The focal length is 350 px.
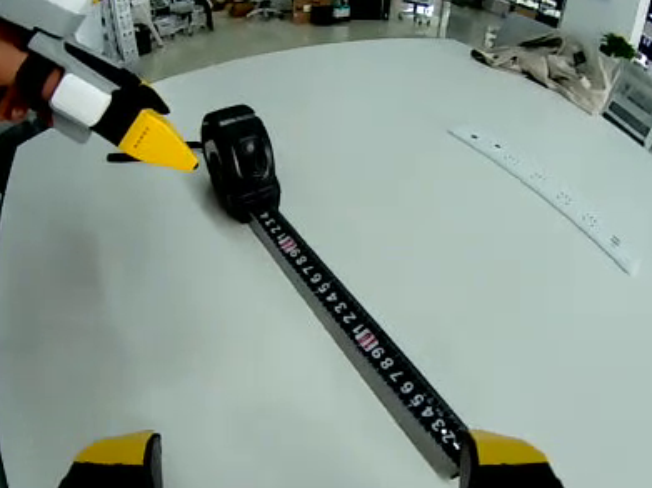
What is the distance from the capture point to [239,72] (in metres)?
0.578

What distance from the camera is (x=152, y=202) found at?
0.318 meters

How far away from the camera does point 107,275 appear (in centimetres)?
25.3

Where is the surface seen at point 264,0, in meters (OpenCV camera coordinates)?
(-0.835, -3.518, 4.140)

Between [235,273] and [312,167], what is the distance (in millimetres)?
153

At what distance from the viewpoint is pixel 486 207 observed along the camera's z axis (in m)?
0.335

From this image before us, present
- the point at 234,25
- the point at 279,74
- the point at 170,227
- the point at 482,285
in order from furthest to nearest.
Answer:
the point at 234,25
the point at 279,74
the point at 170,227
the point at 482,285

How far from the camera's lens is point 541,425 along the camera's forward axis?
184 millimetres

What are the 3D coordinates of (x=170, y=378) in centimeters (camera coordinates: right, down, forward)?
(-9.9, 8.6, 19.9)

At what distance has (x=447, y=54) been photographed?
30.66 inches

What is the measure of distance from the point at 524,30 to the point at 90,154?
1.241 meters

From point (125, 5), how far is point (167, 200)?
868mm

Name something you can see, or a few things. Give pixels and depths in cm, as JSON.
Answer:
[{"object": "blade", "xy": [357, 320], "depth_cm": 22.7}, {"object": "case", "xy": [242, 155], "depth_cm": 26.2}]

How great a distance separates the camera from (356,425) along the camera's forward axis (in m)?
0.187

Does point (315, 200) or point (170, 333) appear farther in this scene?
point (315, 200)

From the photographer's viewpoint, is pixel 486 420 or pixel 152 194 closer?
pixel 486 420

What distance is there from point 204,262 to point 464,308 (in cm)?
20.5

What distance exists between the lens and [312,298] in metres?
0.243
